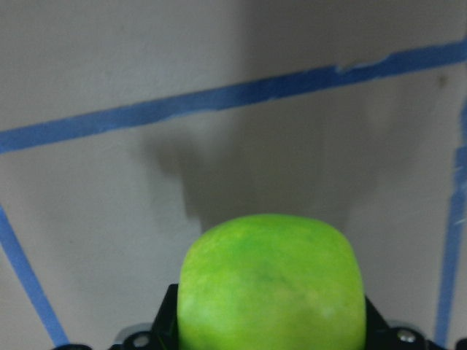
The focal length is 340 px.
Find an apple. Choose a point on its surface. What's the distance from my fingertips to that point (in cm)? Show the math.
Where the fingertips would meet: at (261, 297), depth ≈ 16.0 cm
Apple: at (271, 281), depth ≈ 12.9 cm
Forward = object depth - fingertip depth = 12.9 - 16.0 = -3.1 cm
Right of the fingertips ≈ 0.1 cm
Down from the fingertips ≈ -1.8 cm
Total distance = √(forward² + right² + down²) = √((-3.1)² + 0.1² + (-1.8)²) = 3.6 cm
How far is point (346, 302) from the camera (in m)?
0.13
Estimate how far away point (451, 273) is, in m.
0.21
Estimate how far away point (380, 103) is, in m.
0.16
